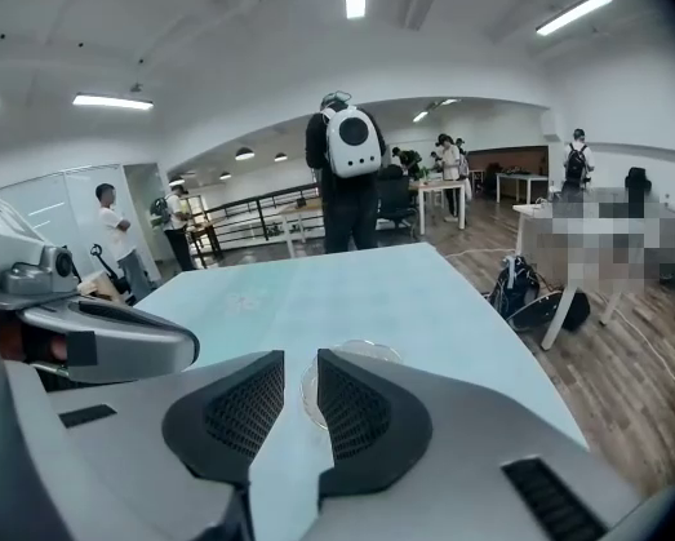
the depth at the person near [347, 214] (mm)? approximately 1272 millimetres
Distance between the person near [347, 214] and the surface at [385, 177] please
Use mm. approximately 1813 millimetres
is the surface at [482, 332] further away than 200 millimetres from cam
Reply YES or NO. YES
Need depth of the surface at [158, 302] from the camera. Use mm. approximately 568 millimetres
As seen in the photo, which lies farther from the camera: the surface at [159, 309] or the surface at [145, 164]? the surface at [145, 164]
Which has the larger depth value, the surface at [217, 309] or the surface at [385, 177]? the surface at [385, 177]
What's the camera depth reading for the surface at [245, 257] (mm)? approximately 2986 millimetres
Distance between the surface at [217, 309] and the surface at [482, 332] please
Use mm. approximately 652 millimetres
